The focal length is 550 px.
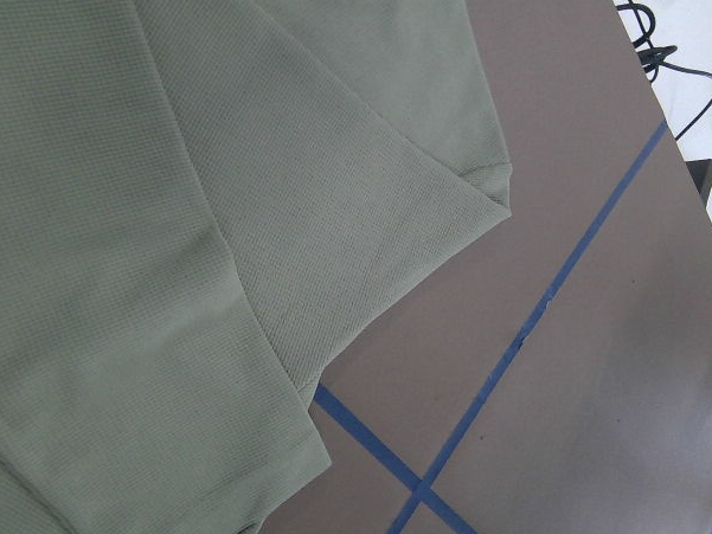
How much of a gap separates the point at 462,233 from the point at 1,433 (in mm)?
280

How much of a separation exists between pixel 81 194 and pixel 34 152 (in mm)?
25

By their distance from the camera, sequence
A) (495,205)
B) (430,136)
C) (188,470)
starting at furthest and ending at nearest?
1. (495,205)
2. (430,136)
3. (188,470)

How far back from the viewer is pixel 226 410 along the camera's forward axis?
0.950 feet

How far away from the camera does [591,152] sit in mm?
451

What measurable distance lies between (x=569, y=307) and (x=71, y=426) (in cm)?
35.9

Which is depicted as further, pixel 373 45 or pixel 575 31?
pixel 575 31

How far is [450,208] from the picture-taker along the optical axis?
366mm

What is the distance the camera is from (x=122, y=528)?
26.3cm

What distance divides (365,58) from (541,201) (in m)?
0.180

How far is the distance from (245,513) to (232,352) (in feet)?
0.290

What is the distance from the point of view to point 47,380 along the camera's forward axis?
246mm

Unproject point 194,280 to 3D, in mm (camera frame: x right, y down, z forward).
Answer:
(-81, 7, 278)

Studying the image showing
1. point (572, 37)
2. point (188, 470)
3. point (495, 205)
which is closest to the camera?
point (188, 470)

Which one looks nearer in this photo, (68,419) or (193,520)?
(68,419)

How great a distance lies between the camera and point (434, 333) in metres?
0.368

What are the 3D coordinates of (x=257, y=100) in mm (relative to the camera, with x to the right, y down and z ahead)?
(-52, -89, 296)

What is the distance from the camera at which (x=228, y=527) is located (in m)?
0.291

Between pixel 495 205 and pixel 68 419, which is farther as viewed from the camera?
pixel 495 205

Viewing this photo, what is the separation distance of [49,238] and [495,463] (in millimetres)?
327

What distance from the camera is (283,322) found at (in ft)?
1.002

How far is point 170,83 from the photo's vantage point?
0.270m

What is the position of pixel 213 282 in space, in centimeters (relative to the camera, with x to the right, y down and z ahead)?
(-7.3, 0.8, 28.3)
